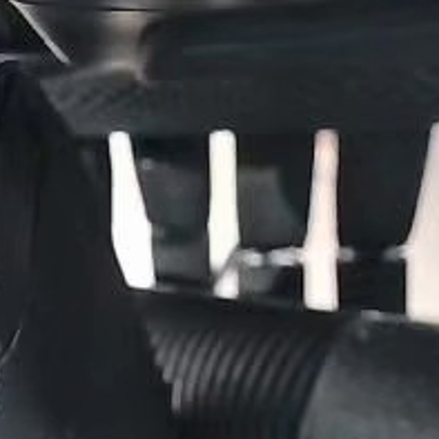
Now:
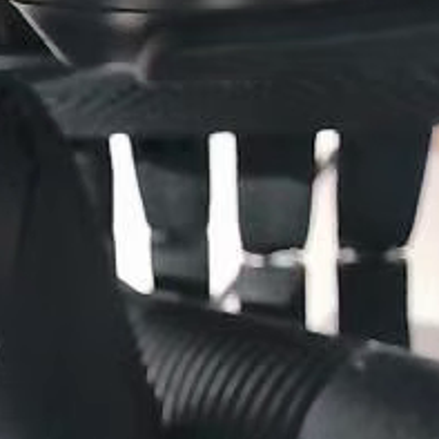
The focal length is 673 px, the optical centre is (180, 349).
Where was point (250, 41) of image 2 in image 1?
on the gripper
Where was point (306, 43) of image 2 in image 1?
on the gripper
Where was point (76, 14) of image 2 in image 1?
on the gripper
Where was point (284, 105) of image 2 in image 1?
on the gripper
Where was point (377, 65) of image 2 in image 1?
on the gripper
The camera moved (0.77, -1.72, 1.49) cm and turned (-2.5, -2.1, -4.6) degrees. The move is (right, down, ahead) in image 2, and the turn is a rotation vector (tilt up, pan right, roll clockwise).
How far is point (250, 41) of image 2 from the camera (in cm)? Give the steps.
Match in image 1: it moves with the camera, so can't triangulate
Estimated depth ~ 6.2 cm
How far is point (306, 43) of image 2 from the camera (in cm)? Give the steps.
Match in image 1: it moves with the camera, so can't triangulate
Estimated depth ~ 6.3 cm
